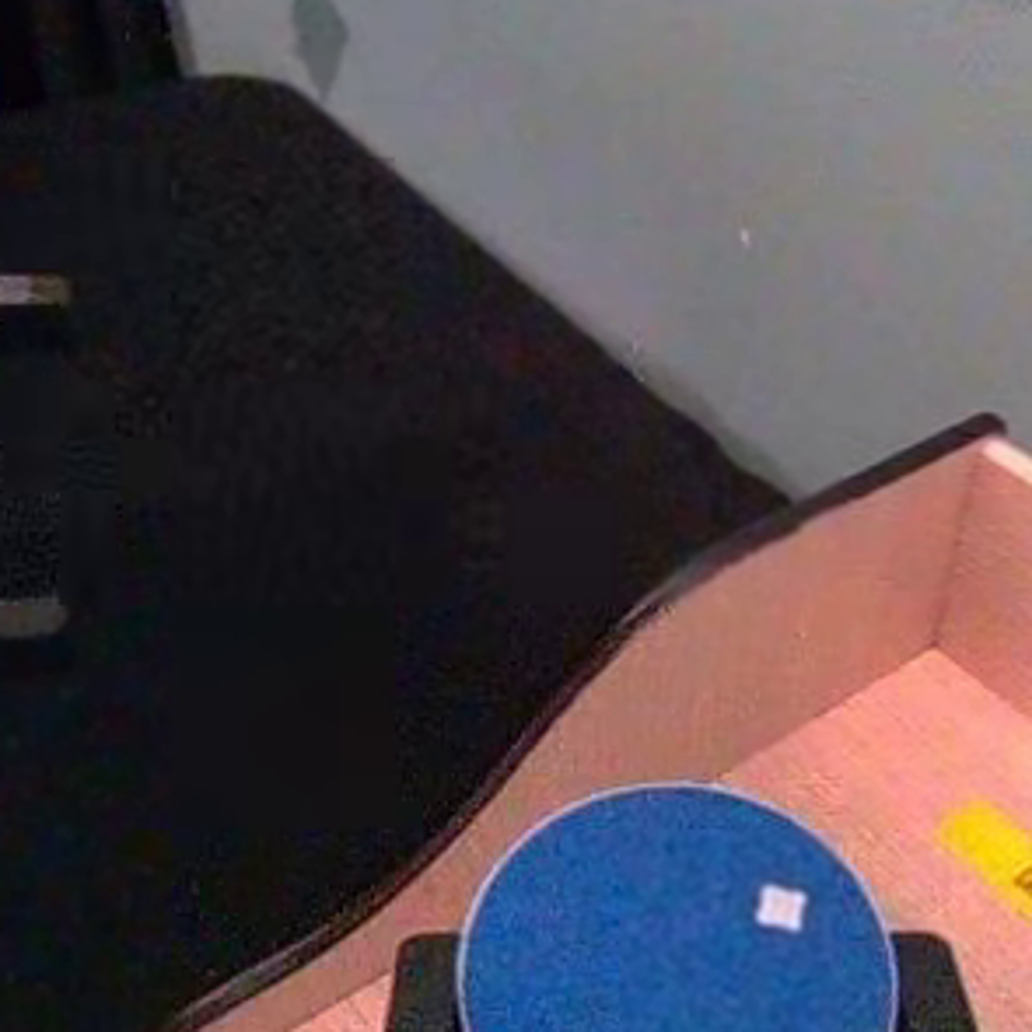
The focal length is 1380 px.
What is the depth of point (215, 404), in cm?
50.4
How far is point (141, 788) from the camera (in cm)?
36.6
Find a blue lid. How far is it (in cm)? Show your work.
Location: (676, 984)
Endpoints: (460, 990), (893, 990)
Apparent size = 893 - 460 = 433 px
Actual size ≈ 4.7 cm
Depth = focal length × actual size / apparent size = 1380 × 4.7 / 433 = 15.0 cm
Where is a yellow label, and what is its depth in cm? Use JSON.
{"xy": [988, 837], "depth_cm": 25.4}
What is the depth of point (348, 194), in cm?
63.2
